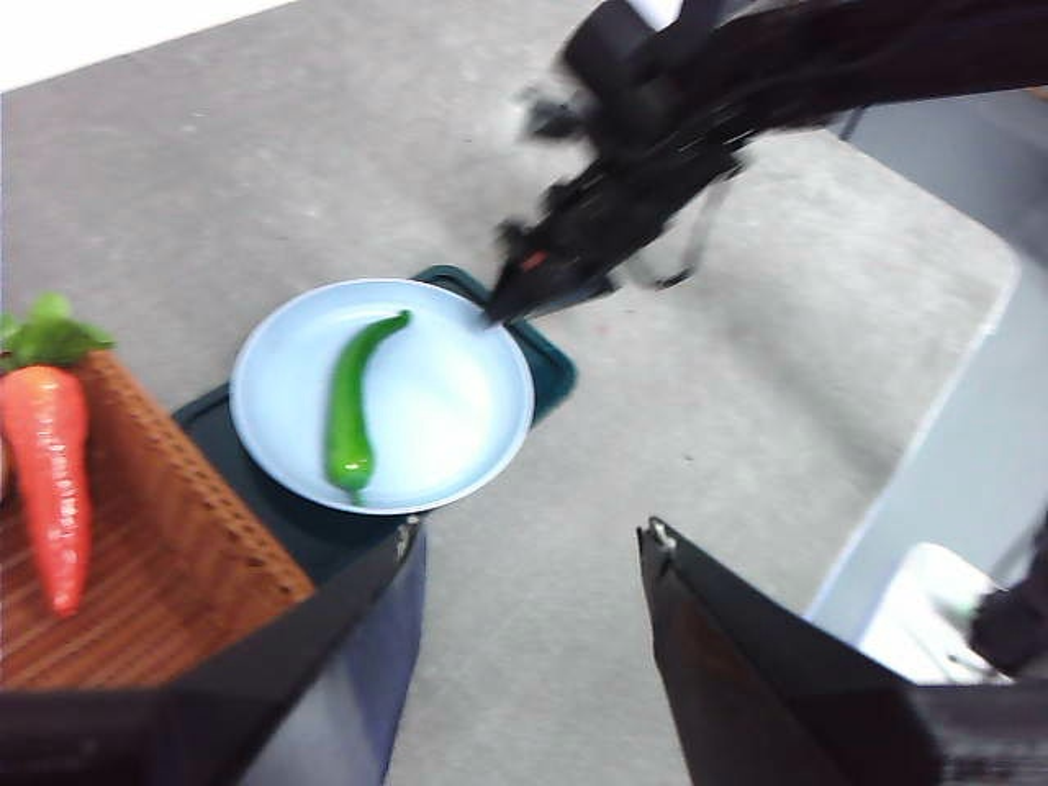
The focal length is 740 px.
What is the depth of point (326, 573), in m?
0.454
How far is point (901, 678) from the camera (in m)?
0.075
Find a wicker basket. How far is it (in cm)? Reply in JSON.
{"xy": [187, 573], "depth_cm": 43.5}
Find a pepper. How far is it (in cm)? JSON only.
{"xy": [347, 451], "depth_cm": 47.7}
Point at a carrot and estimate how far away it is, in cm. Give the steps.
Location: (41, 397)
Edge pixels: (34, 550), (61, 296)
Apparent size = √((61 - 34)² + (550 - 296)²) = 255 px
Physical size ≈ 14.1 cm
Depth = focal length · physical size / apparent size = 740 · 14.1 / 255 = 40.9 cm
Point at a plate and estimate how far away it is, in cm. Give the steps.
Location: (449, 393)
Edge pixels: (231, 396), (533, 396)
Apparent size = 533 - 231 = 302 px
Physical size ≈ 20.4 cm
Depth = focal length · physical size / apparent size = 740 · 20.4 / 302 = 50.0 cm
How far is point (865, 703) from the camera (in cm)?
6.2
